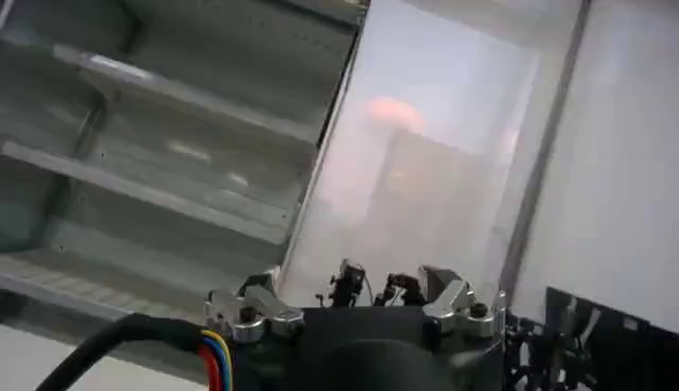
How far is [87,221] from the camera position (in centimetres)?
138.4

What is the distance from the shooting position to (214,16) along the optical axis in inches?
50.43

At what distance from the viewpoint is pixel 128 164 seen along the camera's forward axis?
1.428m

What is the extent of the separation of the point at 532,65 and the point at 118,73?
1931mm

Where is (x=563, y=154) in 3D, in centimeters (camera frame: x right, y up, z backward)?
(117.2, 25.3, -185.9)

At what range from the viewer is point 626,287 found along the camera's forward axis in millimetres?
1837

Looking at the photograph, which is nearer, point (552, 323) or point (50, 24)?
point (50, 24)

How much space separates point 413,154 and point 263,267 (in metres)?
0.904

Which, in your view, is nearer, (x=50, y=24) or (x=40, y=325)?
(x=50, y=24)

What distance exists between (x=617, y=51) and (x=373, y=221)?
1682 millimetres

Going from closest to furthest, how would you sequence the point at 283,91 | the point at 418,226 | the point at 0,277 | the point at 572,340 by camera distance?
1. the point at 0,277
2. the point at 572,340
3. the point at 283,91
4. the point at 418,226

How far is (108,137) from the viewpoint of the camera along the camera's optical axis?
4.699 feet

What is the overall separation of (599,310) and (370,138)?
122.8 cm

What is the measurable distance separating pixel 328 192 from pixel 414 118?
580 millimetres

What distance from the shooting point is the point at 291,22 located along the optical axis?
3.861 ft

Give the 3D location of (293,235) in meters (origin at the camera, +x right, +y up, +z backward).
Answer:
(-0.143, -0.093, -0.994)

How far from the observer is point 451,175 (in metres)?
1.784

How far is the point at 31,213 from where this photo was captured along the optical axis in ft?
4.146

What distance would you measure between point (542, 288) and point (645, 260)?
0.601 m

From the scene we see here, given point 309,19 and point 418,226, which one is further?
point 418,226

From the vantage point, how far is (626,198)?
6.150 feet

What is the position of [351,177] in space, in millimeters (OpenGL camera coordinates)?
(38, 118, -1714)

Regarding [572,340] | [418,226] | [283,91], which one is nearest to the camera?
[572,340]
